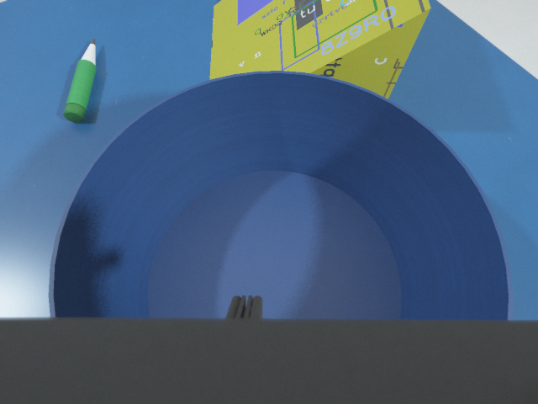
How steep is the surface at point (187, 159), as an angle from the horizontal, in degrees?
73
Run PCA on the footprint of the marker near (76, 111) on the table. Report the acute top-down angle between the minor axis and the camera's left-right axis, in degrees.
5
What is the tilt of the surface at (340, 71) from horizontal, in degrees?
90
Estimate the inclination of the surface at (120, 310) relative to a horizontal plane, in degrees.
73
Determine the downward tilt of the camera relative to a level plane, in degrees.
64
